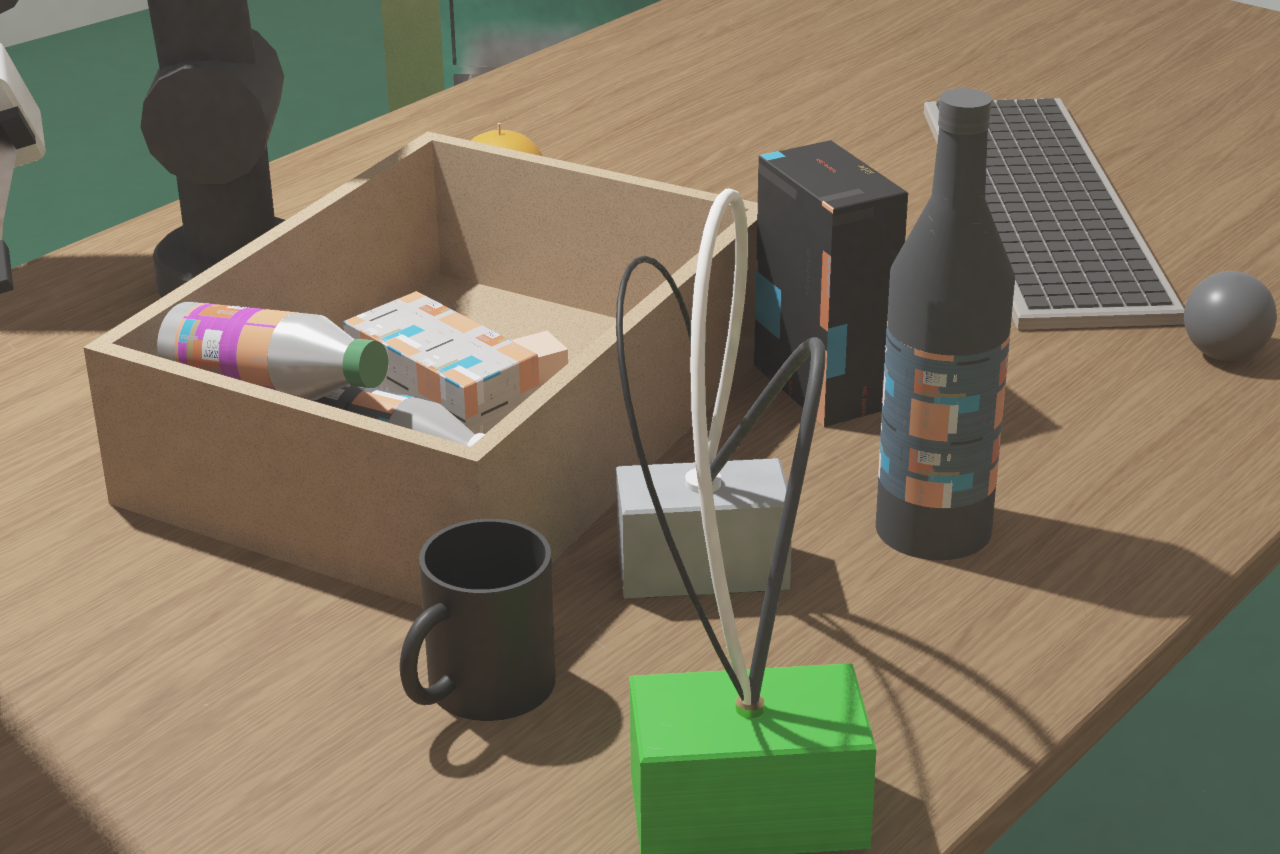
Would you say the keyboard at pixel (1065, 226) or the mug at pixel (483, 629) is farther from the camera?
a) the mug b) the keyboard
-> b
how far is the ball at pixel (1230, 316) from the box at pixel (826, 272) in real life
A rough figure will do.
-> 1 foot.
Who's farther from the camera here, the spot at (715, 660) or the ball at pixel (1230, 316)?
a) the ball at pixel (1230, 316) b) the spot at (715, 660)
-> a
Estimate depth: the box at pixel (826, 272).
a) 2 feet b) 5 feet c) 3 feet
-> b
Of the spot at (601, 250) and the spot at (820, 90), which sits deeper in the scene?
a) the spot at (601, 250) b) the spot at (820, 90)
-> b
